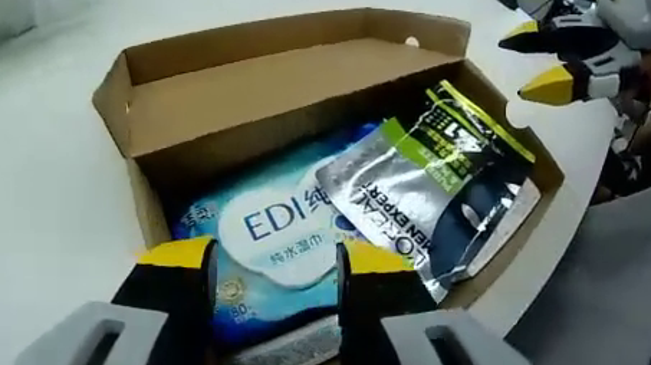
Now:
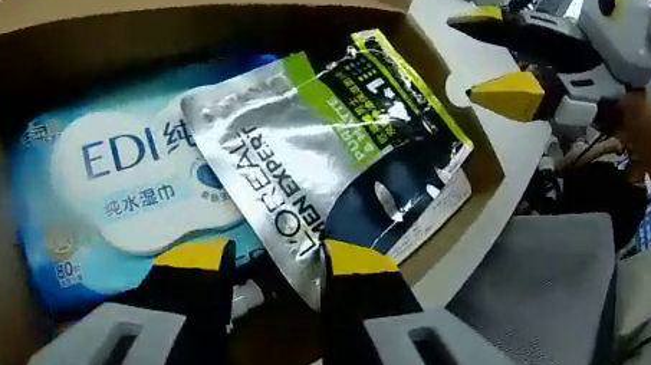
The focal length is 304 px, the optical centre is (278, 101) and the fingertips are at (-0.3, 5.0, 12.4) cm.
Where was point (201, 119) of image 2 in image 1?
[332, 184]
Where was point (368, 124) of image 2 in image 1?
[450, 161]
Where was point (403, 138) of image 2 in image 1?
[478, 167]
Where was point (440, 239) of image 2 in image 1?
[516, 239]
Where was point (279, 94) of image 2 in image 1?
[383, 153]
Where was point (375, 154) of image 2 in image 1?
[459, 184]
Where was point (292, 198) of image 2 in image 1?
[405, 228]
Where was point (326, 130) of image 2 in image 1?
[421, 173]
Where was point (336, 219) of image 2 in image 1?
[438, 236]
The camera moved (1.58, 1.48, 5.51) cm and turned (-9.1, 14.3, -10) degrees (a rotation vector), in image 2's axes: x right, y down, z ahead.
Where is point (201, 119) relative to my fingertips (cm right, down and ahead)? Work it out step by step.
Match in image 1: (332, 184)
Lens distortion: too large to triangulate
Estimated depth: about 14.2 cm
Right of the camera = (x - centre x) * depth / focal length = (201 - 278) * 14.2 / 304 = -3.6 cm
Down from the camera = (y - centre y) * depth / focal length = (119 - 101) * 14.2 / 304 = 0.8 cm
From the fingertips = (right, down, depth) - fingertips = (-3.6, 0.8, 14.2) - (-0.3, 5.0, 12.4) = (-3.3, -4.2, 1.8) cm
Is that point where the fingertips would close? no
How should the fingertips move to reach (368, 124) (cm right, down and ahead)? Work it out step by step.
Match in image 1: (450, 161)
Lens distortion: too large to triangulate
Estimated depth: about 16.6 cm
Right of the camera: about 5.1 cm
Down from the camera: about 1.3 cm
From the fingertips = (right, down, depth) - fingertips = (5.1, 1.3, 16.6) - (-0.3, 5.0, 12.4) = (5.4, -3.7, 4.2) cm
Is that point where the fingertips would close? no
